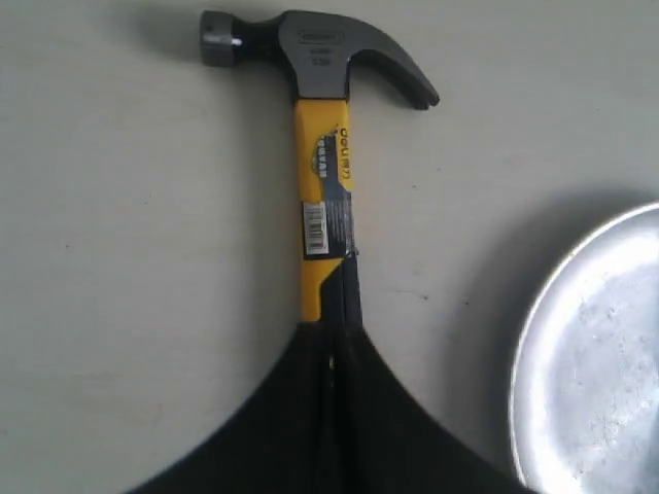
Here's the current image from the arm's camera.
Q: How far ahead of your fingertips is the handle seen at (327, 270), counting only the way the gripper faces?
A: 9.8 centimeters forward.
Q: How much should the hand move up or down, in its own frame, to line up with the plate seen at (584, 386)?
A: 9.8 centimeters down.
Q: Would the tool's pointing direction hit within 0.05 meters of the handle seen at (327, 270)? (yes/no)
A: yes
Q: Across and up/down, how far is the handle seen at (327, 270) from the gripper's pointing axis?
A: 0.2 centimeters left and 2.4 centimeters down.
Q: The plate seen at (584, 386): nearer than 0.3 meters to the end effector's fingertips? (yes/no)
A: yes
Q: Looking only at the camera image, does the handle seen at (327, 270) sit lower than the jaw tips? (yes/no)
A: No.
